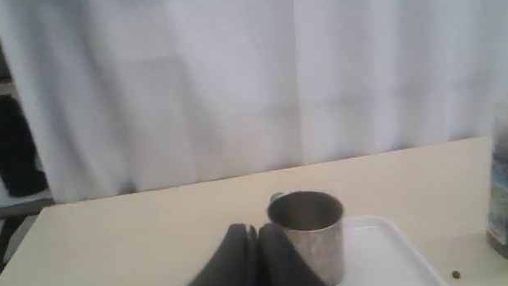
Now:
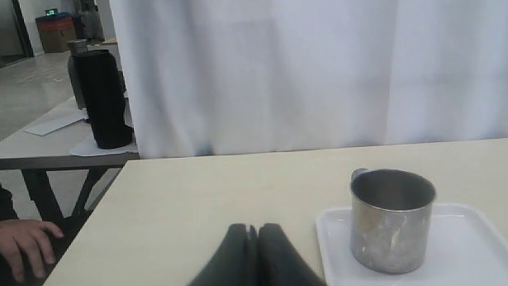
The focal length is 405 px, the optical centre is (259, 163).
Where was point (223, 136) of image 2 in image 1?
[144, 172]
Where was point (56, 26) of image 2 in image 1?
out of view
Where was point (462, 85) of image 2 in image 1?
[365, 103]
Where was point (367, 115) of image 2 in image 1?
[283, 138]
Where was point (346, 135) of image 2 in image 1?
[267, 159]
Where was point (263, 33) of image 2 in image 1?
[172, 68]
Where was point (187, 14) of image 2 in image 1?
[92, 54]
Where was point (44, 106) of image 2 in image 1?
out of view
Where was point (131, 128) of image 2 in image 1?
[43, 173]
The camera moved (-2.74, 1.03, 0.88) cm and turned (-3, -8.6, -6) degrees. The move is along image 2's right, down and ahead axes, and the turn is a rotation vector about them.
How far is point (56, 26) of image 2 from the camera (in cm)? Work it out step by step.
In image 1: out of view, so can't triangulate
Estimated depth ≈ 452.8 cm
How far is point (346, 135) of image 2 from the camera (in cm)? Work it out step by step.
In image 1: (267, 159)
Lens distortion: small
Corrected for the turn = (267, 159) rotated by (3, 8.6, 6) degrees = (330, 142)
Parallax in x = 330 − 346 = -16 px
Pixels from centre = 330 − 259 = 71 px
Depth = (focal length × move right − pixels from centre × move ahead) / parallax = (405 × (-2.74) − 71 × 0.88) / (-16) = (-1109.7 − 62.48) / (-16) = -1172.18 / (-16) = 73.3 cm
